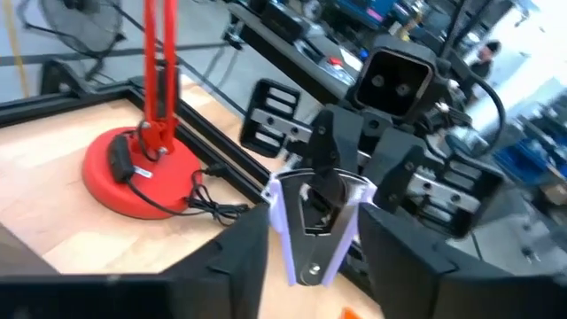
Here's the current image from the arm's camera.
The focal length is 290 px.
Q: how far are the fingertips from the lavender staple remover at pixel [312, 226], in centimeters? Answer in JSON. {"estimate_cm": 2.9}
